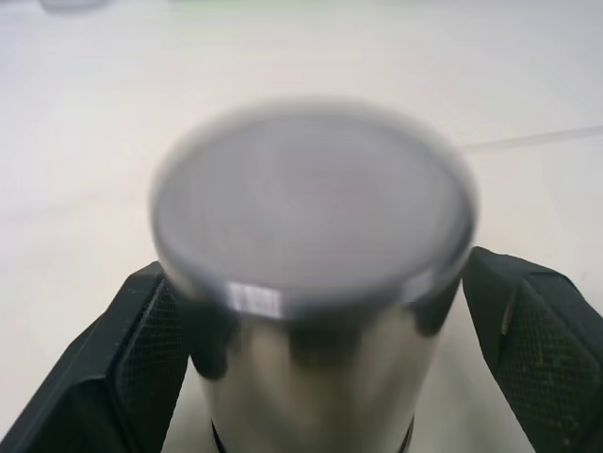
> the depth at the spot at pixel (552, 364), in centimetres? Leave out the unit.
6.2
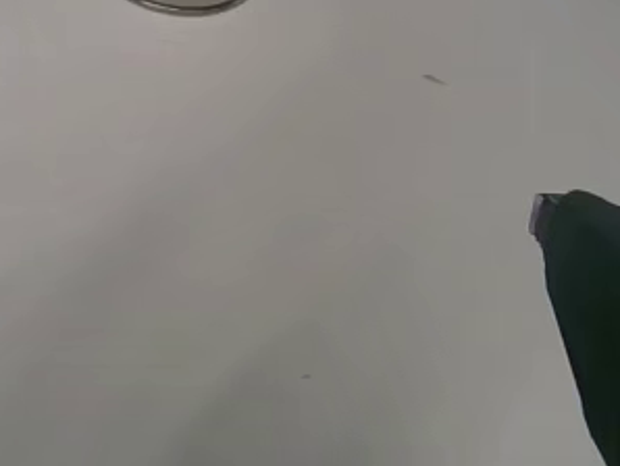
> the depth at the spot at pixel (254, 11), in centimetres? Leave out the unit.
25.6
